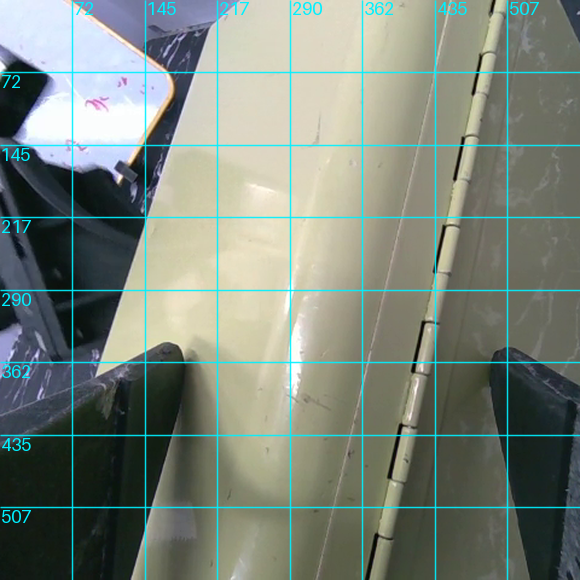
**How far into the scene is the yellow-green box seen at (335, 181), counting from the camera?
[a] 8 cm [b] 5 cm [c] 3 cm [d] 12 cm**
[d] 12 cm

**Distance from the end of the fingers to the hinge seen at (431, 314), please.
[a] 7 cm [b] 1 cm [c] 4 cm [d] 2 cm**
[c] 4 cm

